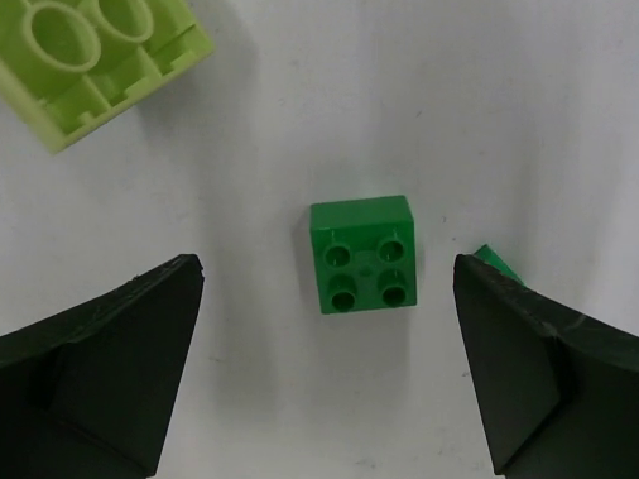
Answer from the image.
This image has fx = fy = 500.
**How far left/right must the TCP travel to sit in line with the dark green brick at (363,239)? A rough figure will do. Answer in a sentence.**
The arm's lateral step to align the jaws with the dark green brick at (363,239) is 1 centimeter to the right.

